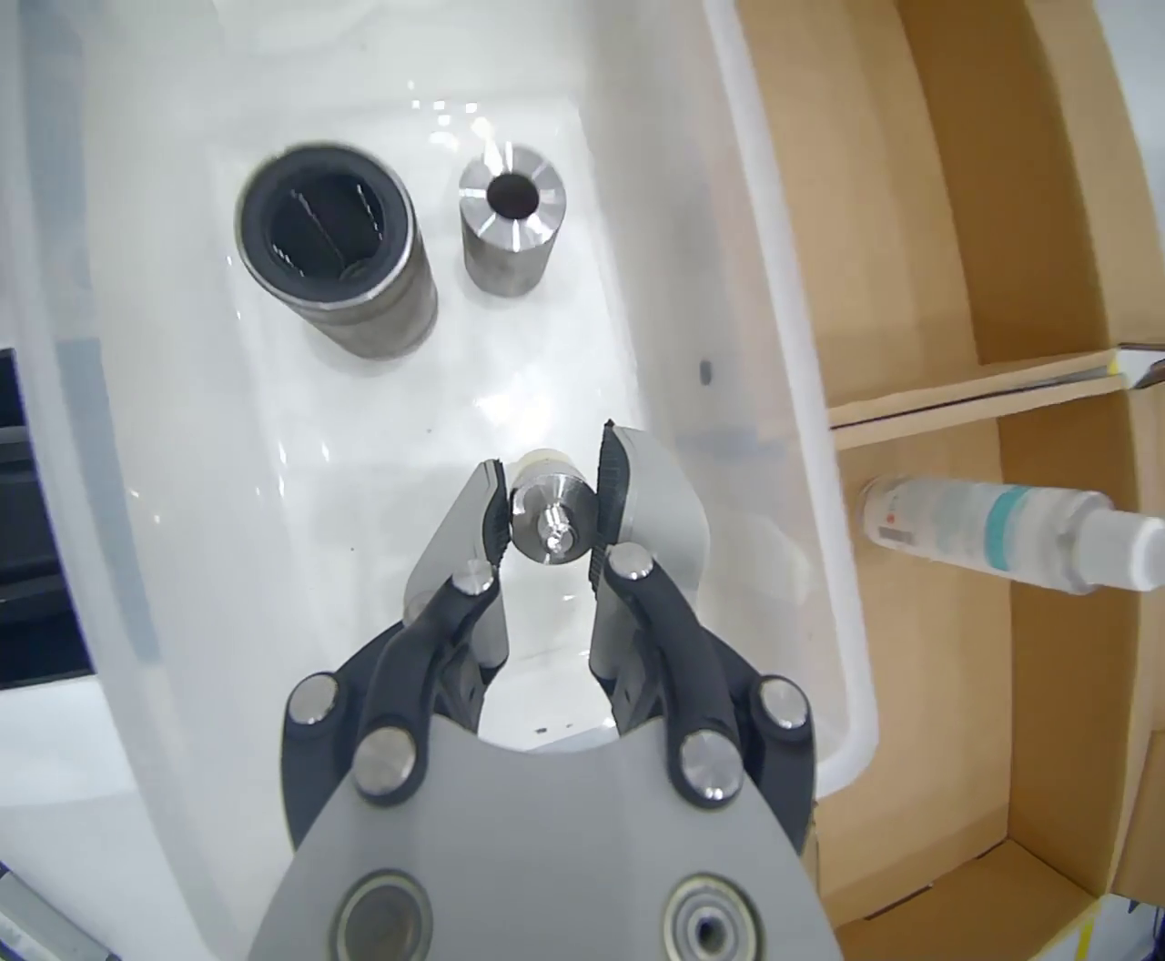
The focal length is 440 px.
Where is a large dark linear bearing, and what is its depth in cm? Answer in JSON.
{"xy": [325, 225], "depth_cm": 14.9}
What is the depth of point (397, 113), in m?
0.193
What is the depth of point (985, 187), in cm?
22.0
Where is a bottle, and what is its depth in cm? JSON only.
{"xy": [1001, 519], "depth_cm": 16.0}
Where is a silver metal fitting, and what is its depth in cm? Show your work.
Position in the image: (511, 191)
Edges: (461, 218), (562, 218)
Size in pixels = 562 − 461 = 101 px
Physical size ≈ 3.6 cm
Distance from the camera = focal length × physical size ÷ size in pixels = 440 × 3.6 ÷ 101 = 15.7 cm
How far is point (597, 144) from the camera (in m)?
0.202
